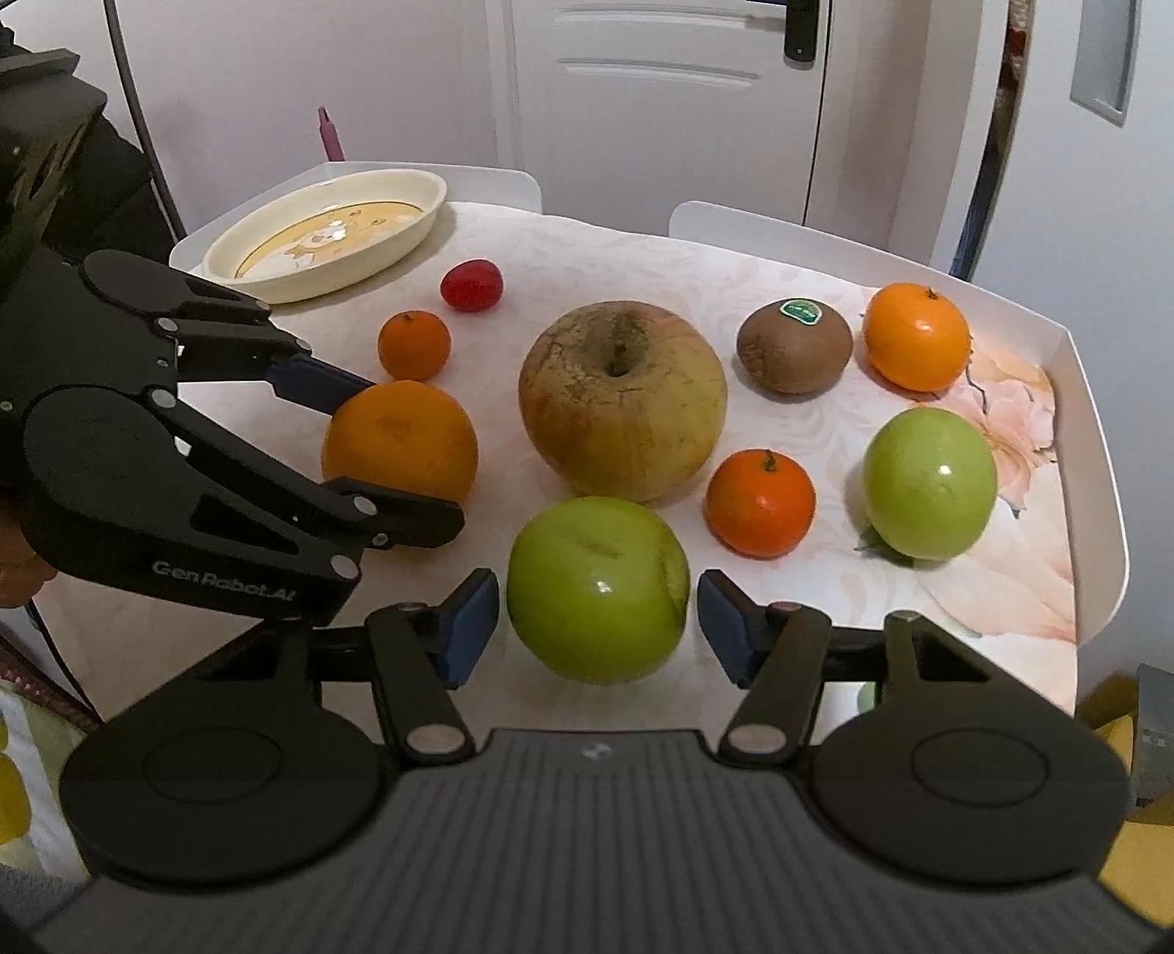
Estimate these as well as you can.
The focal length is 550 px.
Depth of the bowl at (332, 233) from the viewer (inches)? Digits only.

15.4

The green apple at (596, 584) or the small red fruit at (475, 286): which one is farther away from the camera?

small red fruit

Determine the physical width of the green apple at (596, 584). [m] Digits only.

0.043

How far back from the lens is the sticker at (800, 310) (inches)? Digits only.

9.2

